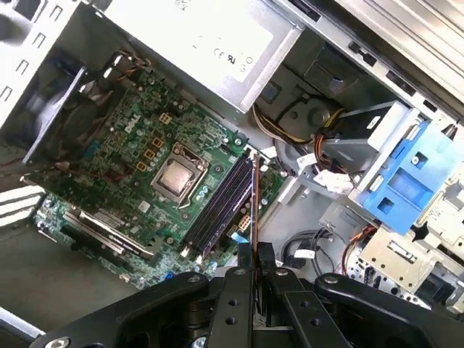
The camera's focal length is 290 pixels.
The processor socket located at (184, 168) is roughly 1.9 in across.
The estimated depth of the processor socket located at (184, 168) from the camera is 14.3 in.
